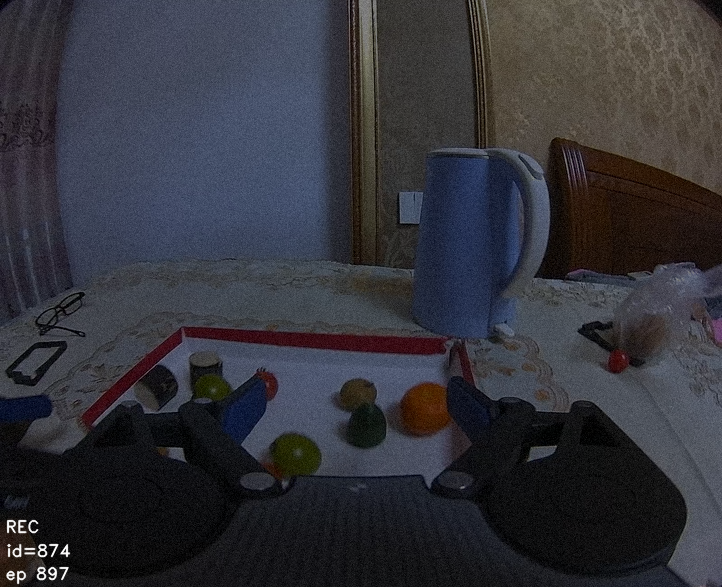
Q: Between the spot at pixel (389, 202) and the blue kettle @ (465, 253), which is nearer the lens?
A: the blue kettle @ (465, 253)
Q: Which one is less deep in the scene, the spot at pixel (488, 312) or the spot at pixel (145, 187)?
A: the spot at pixel (488, 312)
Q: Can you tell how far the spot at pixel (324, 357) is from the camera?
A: 35.6 cm
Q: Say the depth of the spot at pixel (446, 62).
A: 76.9 cm
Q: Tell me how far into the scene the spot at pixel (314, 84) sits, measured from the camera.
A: 87.5 cm
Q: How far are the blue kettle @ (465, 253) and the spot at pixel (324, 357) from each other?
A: 20.2 cm
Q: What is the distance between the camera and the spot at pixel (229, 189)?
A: 99.2 cm
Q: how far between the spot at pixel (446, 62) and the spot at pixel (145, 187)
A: 106.2 cm
